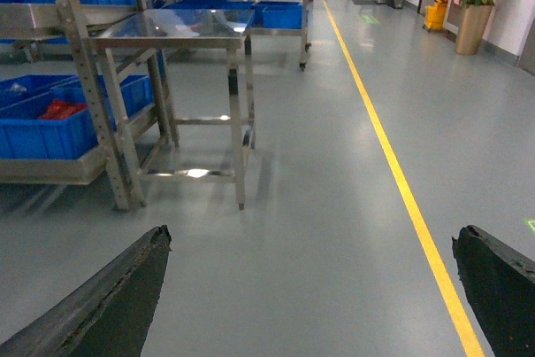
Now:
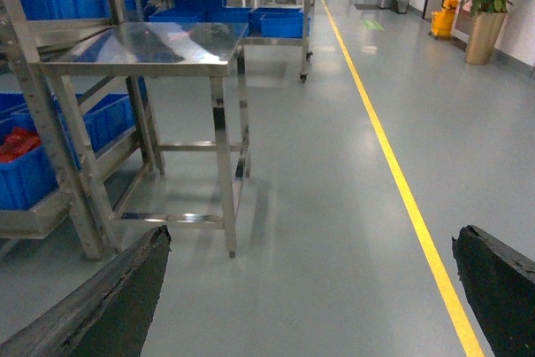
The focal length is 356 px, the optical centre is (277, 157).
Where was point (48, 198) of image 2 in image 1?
[90, 152]
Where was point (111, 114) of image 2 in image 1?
[134, 91]
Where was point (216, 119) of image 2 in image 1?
[231, 86]
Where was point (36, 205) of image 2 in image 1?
[82, 156]
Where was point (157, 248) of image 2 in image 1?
on the gripper
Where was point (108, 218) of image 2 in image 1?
[136, 173]
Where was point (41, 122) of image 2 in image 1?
[88, 87]
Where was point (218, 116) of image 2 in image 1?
[233, 83]
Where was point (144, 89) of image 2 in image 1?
[163, 69]
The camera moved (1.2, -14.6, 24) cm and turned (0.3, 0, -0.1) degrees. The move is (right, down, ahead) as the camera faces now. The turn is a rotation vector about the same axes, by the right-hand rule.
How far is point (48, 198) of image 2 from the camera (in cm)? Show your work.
In image 1: (90, 152)
Lens distortion: small
Corrected for the turn = (90, 152) rotated by (-0.3, 0, 0.1) degrees = (90, 154)
Parallax in y = 154 − 198 = -44 px
Pixels from centre = 154 − 157 = -3 px
Depth = (focal length × move down − pixels from centre × move ahead) / parallax = (356 × (-14.6) − (-3) × 24) / (-44) = (-5197.6 − (-72)) / (-44) = -5125.6 / (-44) = 116.5 cm
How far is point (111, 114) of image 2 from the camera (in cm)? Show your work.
In image 1: (134, 91)
Lens distortion: small
Corrected for the turn = (134, 91) rotated by (-0.3, 0, 0.1) degrees = (134, 93)
Parallax in x = 134 − 111 = 23 px
Pixels from centre = 134 − 277 = -143 px
Depth = (focal length × move right − pixels from centre × move ahead) / parallax = (356 × 1.2 − (-143) × 24) / 23 = (427.2 − (-3432)) / 23 = 3859.2 / 23 = 167.8 cm
